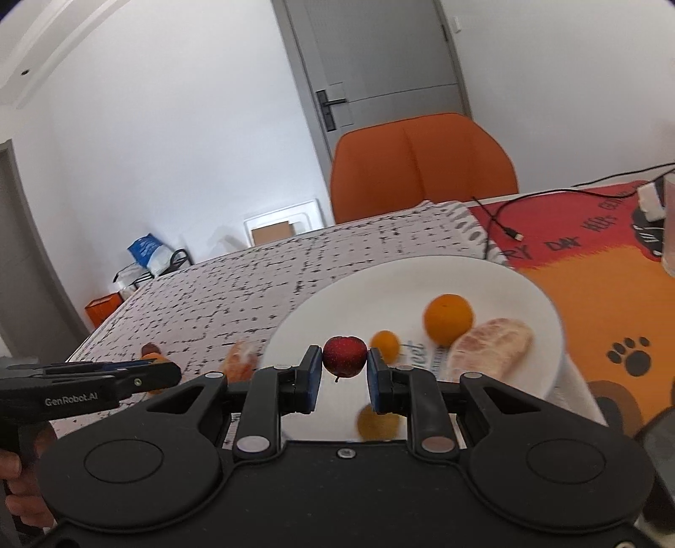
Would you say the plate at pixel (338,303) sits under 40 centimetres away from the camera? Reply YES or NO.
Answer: YES
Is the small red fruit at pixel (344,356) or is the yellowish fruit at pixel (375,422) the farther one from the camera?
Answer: yellowish fruit
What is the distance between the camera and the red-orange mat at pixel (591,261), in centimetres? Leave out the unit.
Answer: 26.8
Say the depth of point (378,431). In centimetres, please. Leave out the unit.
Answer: 15.8
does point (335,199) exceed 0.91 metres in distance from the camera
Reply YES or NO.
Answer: NO
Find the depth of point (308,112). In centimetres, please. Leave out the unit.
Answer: 150.1
